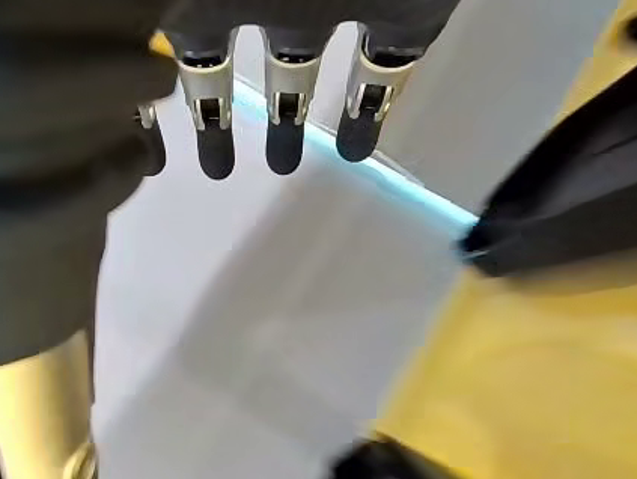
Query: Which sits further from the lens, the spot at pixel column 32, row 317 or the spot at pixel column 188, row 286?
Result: The spot at pixel column 188, row 286
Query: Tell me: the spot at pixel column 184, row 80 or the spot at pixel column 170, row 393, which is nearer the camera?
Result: The spot at pixel column 184, row 80
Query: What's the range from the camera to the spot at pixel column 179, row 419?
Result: 24.4 in
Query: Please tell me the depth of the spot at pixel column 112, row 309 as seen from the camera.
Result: 25.3 in
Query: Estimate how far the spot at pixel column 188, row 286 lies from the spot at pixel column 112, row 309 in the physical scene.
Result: 4.4 in
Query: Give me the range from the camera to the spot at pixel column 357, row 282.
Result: 27.3 in
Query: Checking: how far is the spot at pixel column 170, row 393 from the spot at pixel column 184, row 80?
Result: 22.5 in
